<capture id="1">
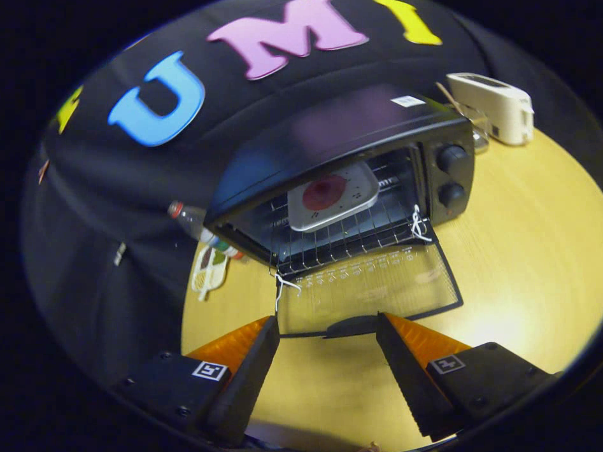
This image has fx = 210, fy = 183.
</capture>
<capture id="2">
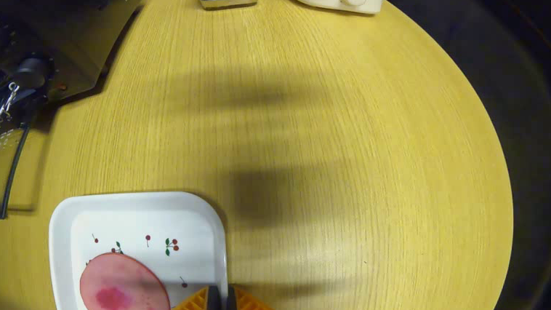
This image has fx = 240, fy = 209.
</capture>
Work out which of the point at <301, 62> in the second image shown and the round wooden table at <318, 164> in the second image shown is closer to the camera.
the round wooden table at <318, 164> in the second image shown
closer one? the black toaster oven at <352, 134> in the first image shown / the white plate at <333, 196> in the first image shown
the black toaster oven
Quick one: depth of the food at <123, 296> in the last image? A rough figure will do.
approximately 12 centimeters
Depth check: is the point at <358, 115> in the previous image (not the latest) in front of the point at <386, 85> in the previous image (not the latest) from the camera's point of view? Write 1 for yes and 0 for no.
1
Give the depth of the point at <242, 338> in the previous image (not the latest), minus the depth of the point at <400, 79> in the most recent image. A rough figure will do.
-11 centimeters
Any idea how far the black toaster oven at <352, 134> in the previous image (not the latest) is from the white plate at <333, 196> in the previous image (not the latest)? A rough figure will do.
approximately 13 centimeters
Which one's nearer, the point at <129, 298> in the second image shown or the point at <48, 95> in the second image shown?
the point at <129, 298> in the second image shown
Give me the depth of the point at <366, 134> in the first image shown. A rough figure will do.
approximately 19 centimeters
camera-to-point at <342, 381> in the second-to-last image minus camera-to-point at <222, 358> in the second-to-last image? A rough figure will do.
approximately 14 centimeters
